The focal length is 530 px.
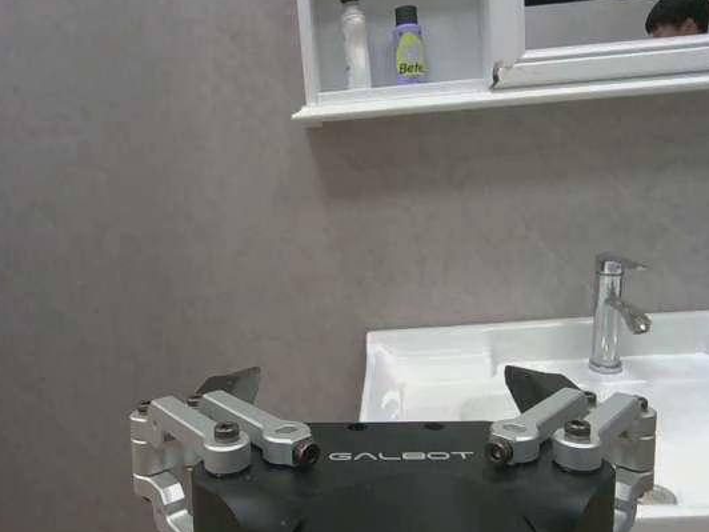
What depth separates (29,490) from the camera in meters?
1.061

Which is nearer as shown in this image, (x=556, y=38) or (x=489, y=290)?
(x=556, y=38)

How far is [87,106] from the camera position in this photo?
0.912m

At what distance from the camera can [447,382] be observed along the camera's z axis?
86.2 centimetres

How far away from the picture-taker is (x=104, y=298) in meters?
0.972

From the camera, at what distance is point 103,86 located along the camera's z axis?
90.5cm

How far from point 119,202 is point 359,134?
17.58 inches

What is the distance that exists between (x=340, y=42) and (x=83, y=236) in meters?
0.576

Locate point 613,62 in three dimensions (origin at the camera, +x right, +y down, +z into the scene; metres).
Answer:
(0.369, -0.291, 0.736)

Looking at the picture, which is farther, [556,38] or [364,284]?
[364,284]

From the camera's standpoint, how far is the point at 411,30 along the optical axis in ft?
2.575

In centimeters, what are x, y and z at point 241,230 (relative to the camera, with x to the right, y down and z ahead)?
(-20.0, -6.4, 93.3)

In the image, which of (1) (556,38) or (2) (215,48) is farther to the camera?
(2) (215,48)

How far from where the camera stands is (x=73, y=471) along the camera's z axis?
104.6 cm

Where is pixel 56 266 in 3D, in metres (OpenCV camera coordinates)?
(-0.552, 0.000, 0.967)

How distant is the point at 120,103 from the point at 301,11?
373mm

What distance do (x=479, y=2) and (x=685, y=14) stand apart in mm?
310

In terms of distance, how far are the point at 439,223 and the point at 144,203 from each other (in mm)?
524

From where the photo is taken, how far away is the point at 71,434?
1030 millimetres

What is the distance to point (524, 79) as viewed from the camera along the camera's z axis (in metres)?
0.745

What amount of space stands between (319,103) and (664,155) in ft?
1.891
